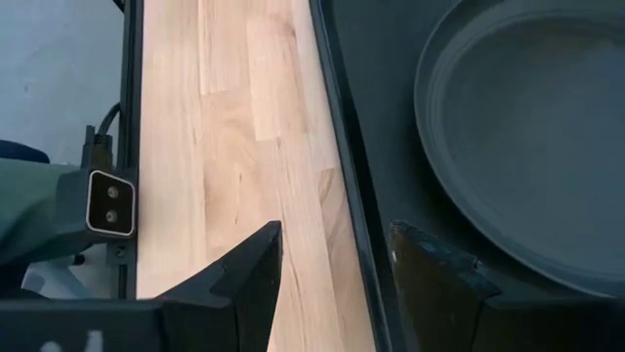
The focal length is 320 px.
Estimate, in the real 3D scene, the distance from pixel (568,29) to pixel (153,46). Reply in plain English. A string stretched from pixel (568,29) to pixel (153,46) would measure 14.9 inches.
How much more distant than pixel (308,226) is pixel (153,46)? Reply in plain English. With pixel (308,226) set to zero depth, pixel (153,46) sits at 2.6 inches.
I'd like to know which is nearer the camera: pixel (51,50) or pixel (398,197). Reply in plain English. Of the two, pixel (51,50) and pixel (398,197), the one nearest the camera is pixel (398,197).
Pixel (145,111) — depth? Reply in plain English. Pixel (145,111) has a depth from the camera of 11.5 inches.
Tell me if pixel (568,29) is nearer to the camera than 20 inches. Yep
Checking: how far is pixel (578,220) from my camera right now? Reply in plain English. The distance from the camera to pixel (578,220) is 8.9 inches.
